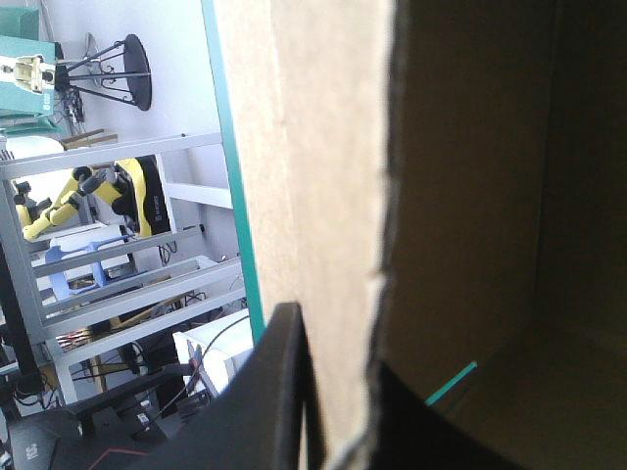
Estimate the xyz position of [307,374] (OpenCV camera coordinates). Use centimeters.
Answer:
(0.0, 3.0, 9.0)

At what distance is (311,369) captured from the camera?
8.7cm

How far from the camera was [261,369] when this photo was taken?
0.279ft

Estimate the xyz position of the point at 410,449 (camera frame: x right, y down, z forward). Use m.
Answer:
(0.013, 0.030, 0.061)

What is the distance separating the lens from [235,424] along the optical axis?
69 mm

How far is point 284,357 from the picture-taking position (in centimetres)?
8.8

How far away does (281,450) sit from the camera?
0.201ft

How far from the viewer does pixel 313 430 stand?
0.090 m

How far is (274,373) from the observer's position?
8.3cm

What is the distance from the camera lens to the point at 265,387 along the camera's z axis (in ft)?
0.260

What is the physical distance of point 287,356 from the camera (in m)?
0.089
